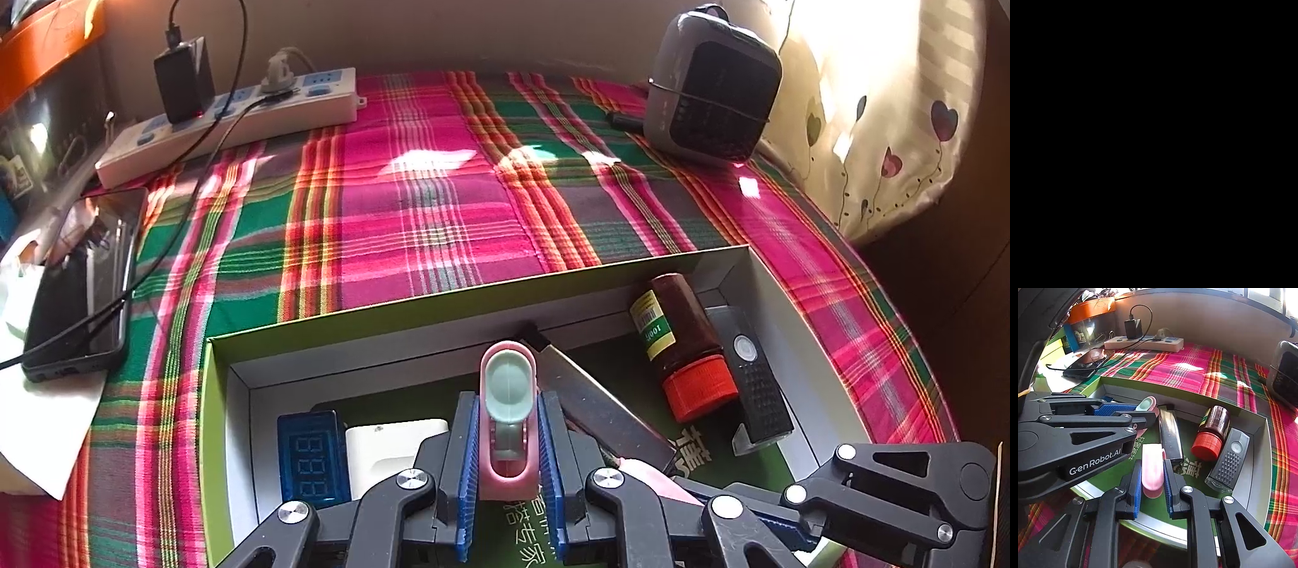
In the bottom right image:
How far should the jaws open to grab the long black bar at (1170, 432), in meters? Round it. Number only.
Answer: 0.02
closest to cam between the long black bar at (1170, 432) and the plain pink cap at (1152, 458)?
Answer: plain pink cap
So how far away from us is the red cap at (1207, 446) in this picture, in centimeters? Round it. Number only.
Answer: 11
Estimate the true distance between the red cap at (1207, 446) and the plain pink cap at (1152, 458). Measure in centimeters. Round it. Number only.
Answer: 5
